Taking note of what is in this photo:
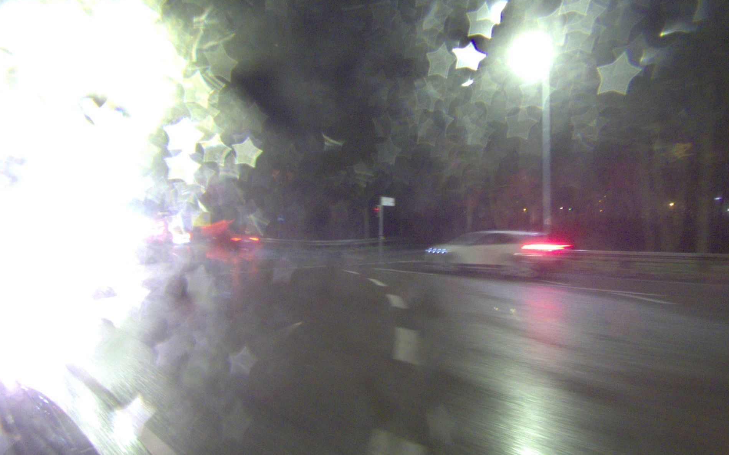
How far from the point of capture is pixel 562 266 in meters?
10.9

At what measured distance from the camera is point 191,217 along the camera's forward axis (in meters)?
56.8

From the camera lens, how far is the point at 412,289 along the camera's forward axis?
9716mm

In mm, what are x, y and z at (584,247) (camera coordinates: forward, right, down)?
(10758, 6127, 543)

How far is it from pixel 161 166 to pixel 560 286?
43.3ft

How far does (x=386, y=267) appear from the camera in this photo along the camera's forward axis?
17.1 metres

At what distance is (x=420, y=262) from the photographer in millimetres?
18228

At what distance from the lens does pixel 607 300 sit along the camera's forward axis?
7767 mm

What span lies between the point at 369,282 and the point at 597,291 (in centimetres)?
563

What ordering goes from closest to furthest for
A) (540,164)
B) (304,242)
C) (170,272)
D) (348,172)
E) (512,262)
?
(512,262), (170,272), (348,172), (304,242), (540,164)

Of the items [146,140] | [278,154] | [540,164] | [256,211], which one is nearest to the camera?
[146,140]

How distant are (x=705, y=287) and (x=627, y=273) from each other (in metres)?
1.84

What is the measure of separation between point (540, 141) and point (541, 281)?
19597mm

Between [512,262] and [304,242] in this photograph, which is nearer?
[512,262]

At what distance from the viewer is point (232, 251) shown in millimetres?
23476

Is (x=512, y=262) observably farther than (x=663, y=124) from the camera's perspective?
No

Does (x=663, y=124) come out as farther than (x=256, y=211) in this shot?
No

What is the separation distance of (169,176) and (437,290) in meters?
10.0

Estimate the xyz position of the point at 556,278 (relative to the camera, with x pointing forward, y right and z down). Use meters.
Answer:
(10.98, 5.46, 1.42)

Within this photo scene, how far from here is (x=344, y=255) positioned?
24.2 metres

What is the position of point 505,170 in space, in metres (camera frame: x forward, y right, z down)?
(25.74, 9.43, -3.69)

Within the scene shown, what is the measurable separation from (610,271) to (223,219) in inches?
2164

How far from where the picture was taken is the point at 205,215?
57811mm
